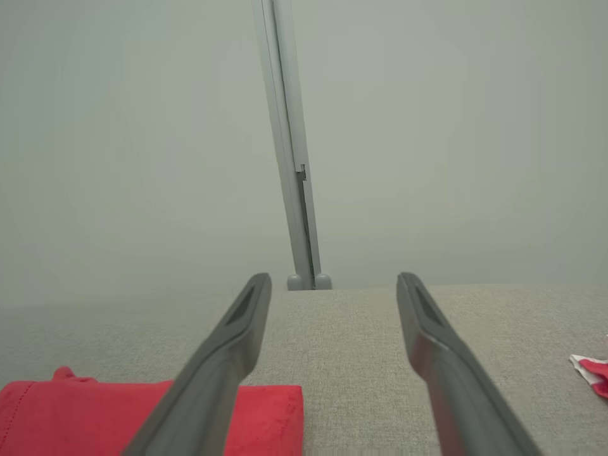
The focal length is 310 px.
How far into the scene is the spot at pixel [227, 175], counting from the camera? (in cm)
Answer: Roughly 72.7 cm.
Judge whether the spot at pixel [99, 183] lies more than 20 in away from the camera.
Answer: yes
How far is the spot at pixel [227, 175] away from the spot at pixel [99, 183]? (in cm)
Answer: Around 31.8 cm, point to point.
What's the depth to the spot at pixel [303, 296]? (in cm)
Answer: 42.7 cm.
